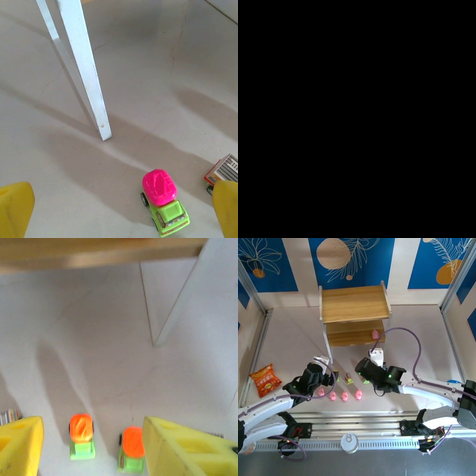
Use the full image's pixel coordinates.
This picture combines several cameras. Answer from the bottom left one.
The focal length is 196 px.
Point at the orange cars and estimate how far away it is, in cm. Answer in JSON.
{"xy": [82, 429], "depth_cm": 21.2}
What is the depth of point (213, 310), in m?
0.300
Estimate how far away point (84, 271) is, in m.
0.348
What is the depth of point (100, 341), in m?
0.292
